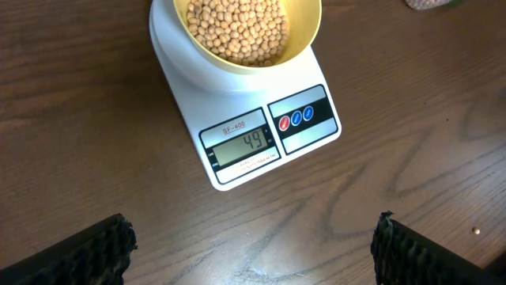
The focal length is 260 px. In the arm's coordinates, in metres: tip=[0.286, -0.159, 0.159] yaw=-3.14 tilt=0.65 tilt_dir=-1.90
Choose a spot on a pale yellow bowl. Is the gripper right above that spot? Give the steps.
Pale yellow bowl: pixel (297, 12)
Going straight down, the gripper lands at: (213, 200)
Gap right in the image ≈ 0.065 m
Gap up in the image ≈ 0.174 m
Image right, in the arm's axes = (cos(yaw), sin(yaw)) = (cos(-3.14), sin(-3.14)) = (-1.000, -0.002)
Image up, in the arm's axes = (-sin(yaw), cos(yaw)) = (0.002, -1.000)
Move = gap right × image right + gap up × image up = 0.065 × (-1.000, -0.002) + 0.174 × (0.002, -1.000) = (-0.065, -0.174) m
New position = tip + move = (0.286, -0.159) + (-0.065, -0.174) = (0.221, -0.333) m
Length of the move = √((-0.065)² + (-0.174)²) = 0.186 m
Lined up (within 0.02 m)? 0.186 ≥ 0.02, so no
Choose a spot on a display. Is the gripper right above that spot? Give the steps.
Display: pixel (245, 145)
Going straight down, the gripper lands at: (213, 200)
Gap right in the image ≈ 0.027 m
Gap up in the image ≈ 0.055 m
Image right, in the arm's axes = (cos(yaw), sin(yaw)) = (cos(-3.14), sin(-3.14)) = (-1.000, -0.002)
Image up, in the arm's axes = (-sin(yaw), cos(yaw)) = (0.002, -1.000)
Move = gap right × image right + gap up × image up = 0.027 × (-1.000, -0.002) + 0.055 × (0.002, -1.000) = (-0.027, -0.055) m
New position = tip + move = (0.286, -0.159) + (-0.027, -0.055) = (0.259, -0.214) m
Length of the move = √((-0.027)² + (-0.055)²) = 0.061 m
Lined up (within 0.02 m)? 0.061 ≥ 0.02, so no
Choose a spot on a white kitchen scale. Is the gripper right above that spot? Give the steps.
White kitchen scale: pixel (261, 118)
Going straight down, the gripper lands at: (213, 200)
Gap right in the image ≈ 0.042 m
Gap up in the image ≈ 0.082 m
Image right, in the arm's axes = (cos(yaw), sin(yaw)) = (cos(-3.14), sin(-3.14)) = (-1.000, -0.002)
Image up, in the arm's axes = (-sin(yaw), cos(yaw)) = (0.002, -1.000)
Move = gap right × image right + gap up × image up = 0.042 × (-1.000, -0.002) + 0.082 × (0.002, -1.000) = (-0.042, -0.082) m
New position = tip + move = (0.286, -0.159) + (-0.042, -0.082) = (0.244, -0.241) m
Length of the move = √((-0.042)² + (-0.082)²) = 0.092 m
Lined up (within 0.02 m)? 0.092 ≥ 0.02, so no
